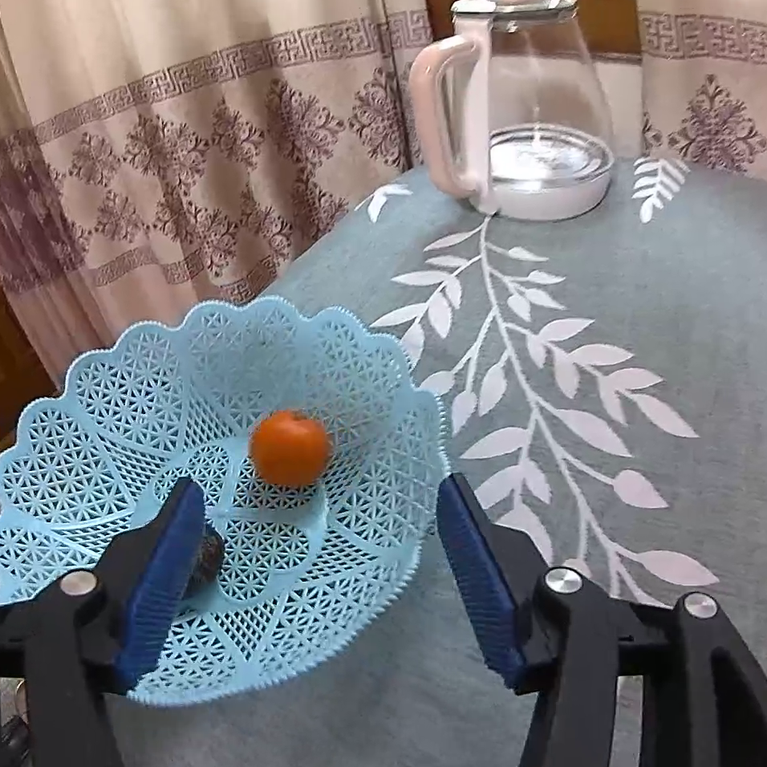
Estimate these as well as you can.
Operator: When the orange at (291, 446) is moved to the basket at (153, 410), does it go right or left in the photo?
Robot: left
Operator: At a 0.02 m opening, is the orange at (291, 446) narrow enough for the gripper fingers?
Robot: nope
